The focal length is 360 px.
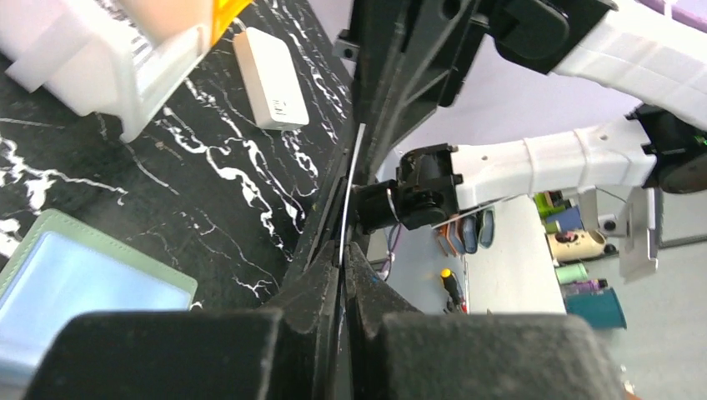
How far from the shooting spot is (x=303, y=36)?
0.522 metres

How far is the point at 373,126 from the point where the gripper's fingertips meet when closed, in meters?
0.053

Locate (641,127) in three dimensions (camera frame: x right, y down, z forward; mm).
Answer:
(303, -79, 366)

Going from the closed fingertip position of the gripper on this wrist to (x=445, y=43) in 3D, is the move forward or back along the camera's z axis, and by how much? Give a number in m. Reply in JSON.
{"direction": "forward", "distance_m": 0.030}

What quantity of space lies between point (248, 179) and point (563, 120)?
0.589 meters

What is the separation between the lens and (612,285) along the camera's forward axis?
93.30 inches

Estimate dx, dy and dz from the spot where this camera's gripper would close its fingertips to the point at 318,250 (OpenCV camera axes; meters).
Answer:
(-0.031, 0.036, 0.265)

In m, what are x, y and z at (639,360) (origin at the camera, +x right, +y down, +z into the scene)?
(1.709, 0.918, 2.081)

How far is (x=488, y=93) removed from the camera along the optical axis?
0.650 m

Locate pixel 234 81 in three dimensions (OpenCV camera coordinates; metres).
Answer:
(-0.113, -0.123, 0.362)

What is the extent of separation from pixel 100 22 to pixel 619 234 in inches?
38.70

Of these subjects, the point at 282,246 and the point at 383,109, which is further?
the point at 282,246

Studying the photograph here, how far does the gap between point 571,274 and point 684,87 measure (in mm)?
2708

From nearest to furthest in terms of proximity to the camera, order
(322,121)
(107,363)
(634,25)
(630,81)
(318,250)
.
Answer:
1. (107,363)
2. (634,25)
3. (630,81)
4. (318,250)
5. (322,121)

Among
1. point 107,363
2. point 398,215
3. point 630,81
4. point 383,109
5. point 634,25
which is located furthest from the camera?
point 398,215

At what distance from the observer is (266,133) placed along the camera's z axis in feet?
1.262

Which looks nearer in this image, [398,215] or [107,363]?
[107,363]

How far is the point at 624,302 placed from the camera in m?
2.274

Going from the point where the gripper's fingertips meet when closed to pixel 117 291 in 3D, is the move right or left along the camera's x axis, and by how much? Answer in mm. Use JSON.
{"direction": "left", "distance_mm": 132}

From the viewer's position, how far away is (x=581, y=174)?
38.1cm

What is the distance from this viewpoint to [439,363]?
0.031 meters

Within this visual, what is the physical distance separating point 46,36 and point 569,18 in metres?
0.302

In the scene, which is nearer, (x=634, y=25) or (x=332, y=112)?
(x=634, y=25)

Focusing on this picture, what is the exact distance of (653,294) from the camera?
223.1 cm

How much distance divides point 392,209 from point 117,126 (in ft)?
1.015

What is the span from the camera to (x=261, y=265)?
0.327 metres

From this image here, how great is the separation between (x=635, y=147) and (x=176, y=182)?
0.431 metres
